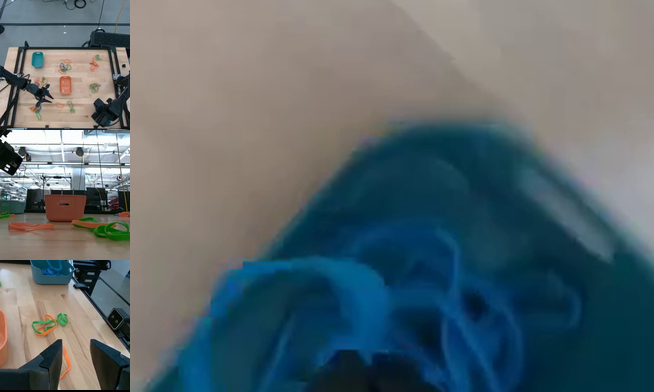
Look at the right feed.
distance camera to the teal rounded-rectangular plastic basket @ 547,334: 8.1 in
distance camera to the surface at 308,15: 7.6 in
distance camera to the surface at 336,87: 7.8 in
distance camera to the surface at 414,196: 8.0 in
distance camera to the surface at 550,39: 7.9 in
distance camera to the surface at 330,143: 7.8 in
